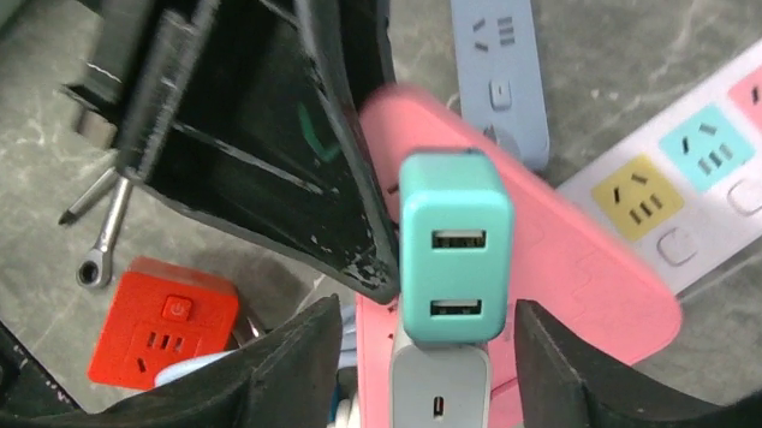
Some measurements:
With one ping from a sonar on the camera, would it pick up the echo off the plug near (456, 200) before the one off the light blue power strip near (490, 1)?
yes
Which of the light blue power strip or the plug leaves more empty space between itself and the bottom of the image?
the light blue power strip
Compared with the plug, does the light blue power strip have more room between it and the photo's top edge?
no
